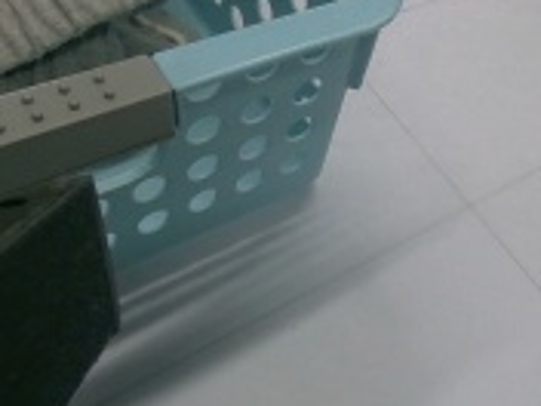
Operator: In this image, which is closer: the basket at pixel (262, 63) or the surface at (155, 376)?
Robot: The basket at pixel (262, 63).
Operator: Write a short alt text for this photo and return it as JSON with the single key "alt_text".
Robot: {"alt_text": "A gripper at the edge of a light blue laundry-style basket with cloth inside, on a tiled floor"}
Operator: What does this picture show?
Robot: A plastic basket with round holes, holding some fabric, sits on a pale tiled floor with part of a gripper reaching in from the left.
Operator: From the camera, how far is the surface at (96, 152)? Use inches. Roughly is fine.
Robot: Approximately 5 inches.
Operator: how far is it the basket at pixel (262, 63) to the surface at (121, 7)
Use inches. Roughly is fine.
Robot: Approximately 3 inches.
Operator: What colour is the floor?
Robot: Pale grey or white
